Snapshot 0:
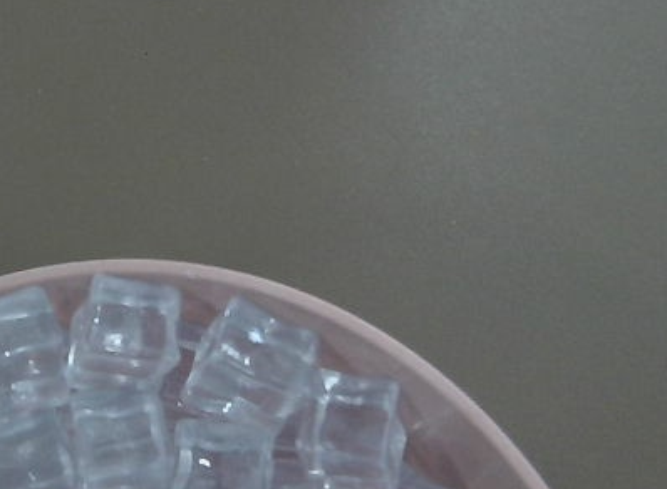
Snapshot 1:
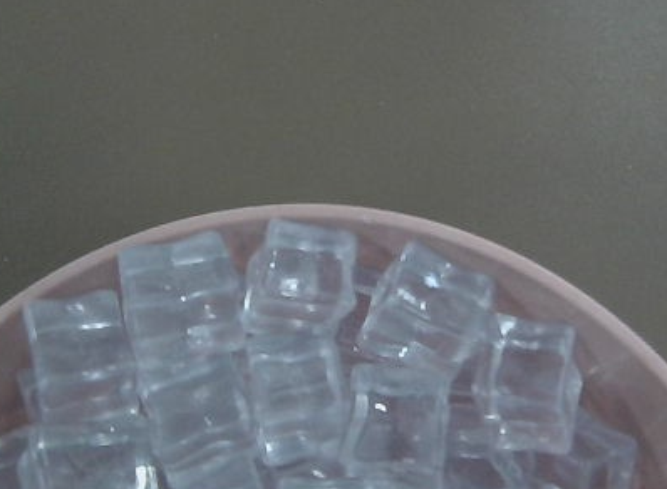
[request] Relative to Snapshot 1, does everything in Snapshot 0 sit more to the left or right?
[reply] left
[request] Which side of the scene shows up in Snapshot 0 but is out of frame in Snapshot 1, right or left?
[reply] right
